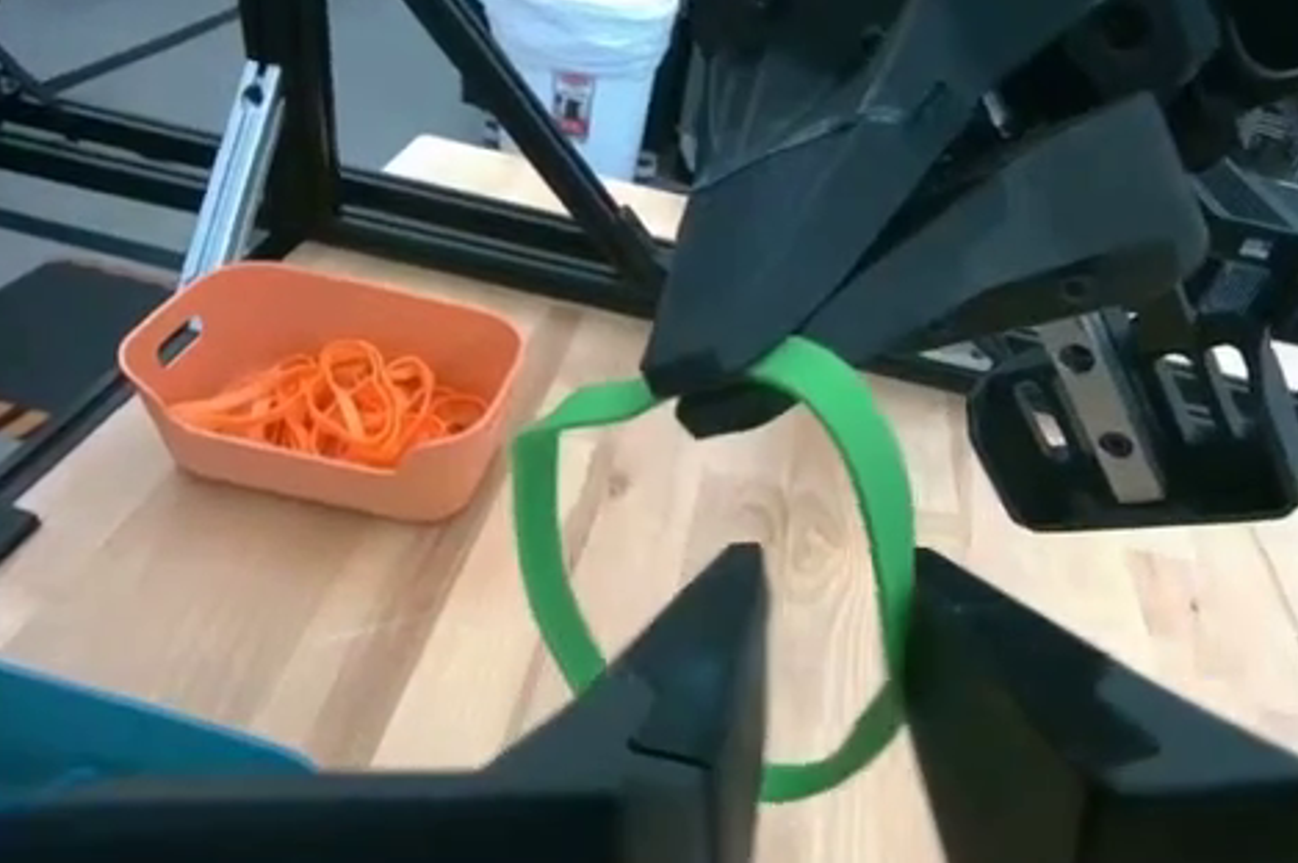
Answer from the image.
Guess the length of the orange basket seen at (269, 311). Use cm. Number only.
15.9
